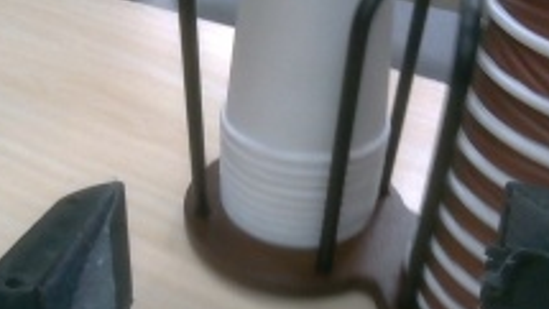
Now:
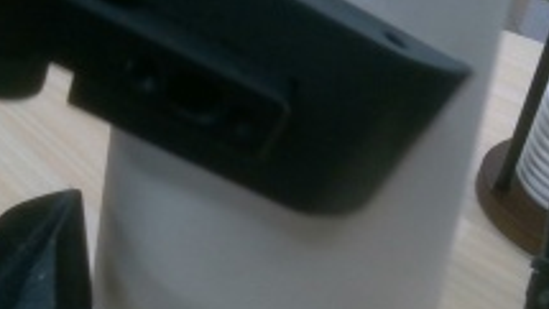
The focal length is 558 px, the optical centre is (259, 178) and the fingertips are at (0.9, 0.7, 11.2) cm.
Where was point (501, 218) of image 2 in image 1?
[205, 247]
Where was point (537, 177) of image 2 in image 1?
[232, 201]
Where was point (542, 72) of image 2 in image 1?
[191, 85]
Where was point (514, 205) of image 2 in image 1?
[219, 232]
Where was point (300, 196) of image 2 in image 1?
out of view
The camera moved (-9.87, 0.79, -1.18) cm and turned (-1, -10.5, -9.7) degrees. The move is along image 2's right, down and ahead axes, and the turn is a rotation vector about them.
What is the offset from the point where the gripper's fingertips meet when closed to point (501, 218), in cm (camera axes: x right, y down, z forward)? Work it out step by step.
Match in image 1: (205, 247)
Lens distortion: small
Corrected for the turn = (205, 247) rotated by (1, 10.5, 9.7) degrees = (297, 236)
Shift in x = 297 - 501 = -204 px
Pixels from centre = 297 - 259 = 38 px
Depth = (focal length × move right - pixels from centre × move ahead) / shift = (558 × (-9.87) - 38 × (-1.18)) / (-204) = (-5507.46 - (-44.84)) / (-204) = -5462.62 / (-204) = 26.8 cm
Right of the camera = (x - centre x) × depth / focal length = (501 - 259) × 26.8 / 558 = 11.6 cm
Down from the camera = (y - centre y) × depth / focal length = (218 - 178) × 26.8 / 558 = 1.9 cm
From the fingertips = (right, down, depth) - fingertips = (11.6, 1.9, 26.8) - (0.9, 0.7, 11.2) = (10.7, 1.2, 15.6) cm
Is that point where the fingertips would close? no
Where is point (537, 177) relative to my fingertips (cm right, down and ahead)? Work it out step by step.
Match in image 1: (232, 201)
Lens distortion: small
Corrected for the turn = (232, 201) rotated by (1, 10.5, 9.7) degrees = (332, 195)
Shift in x = 332 - 537 = -205 px
Pixels from centre = 332 - 259 = 73 px
Depth = (focal length × move right - pixels from centre × move ahead) / shift = (558 × (-9.87) - 73 × (-1.18)) / (-205) = (-5507.46 - (-86.14)) / (-205) = -5421.32 / (-205) = 26.4 cm
Right of the camera ≈ 13.3 cm
Down from the camera ≈ -0.1 cm
From the fingertips = (right, down, depth) - fingertips = (13.3, -0.1, 26.4) - (0.9, 0.7, 11.2) = (12.4, -0.8, 15.2) cm
Is that point where the fingertips would close? no
